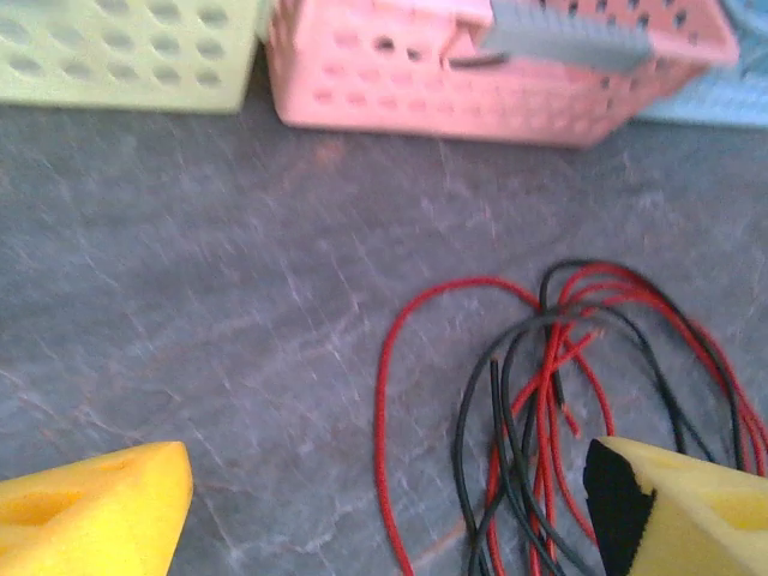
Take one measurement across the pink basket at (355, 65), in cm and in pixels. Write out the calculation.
Real size ≈ 19.8 cm
Edge pixels: (270, 73), (700, 73)
Size in the image = 700 − 270 = 430 px
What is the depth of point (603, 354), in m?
0.23
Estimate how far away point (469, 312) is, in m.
0.21
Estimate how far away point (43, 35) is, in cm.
14.6
